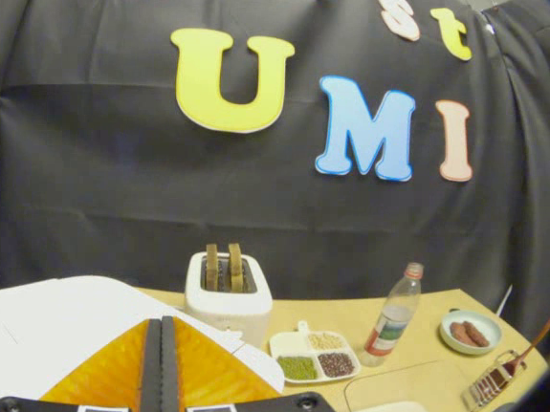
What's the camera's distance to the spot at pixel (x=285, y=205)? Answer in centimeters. 87.3 centimeters.
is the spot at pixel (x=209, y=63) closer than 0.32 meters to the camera No.
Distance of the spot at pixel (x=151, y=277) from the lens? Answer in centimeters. 83.7 centimeters.
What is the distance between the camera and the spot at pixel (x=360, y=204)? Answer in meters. 0.940 meters.
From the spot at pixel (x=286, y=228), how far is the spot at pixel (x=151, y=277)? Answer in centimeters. 43.2 centimeters.
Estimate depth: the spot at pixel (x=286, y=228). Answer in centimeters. 89.3 centimeters.
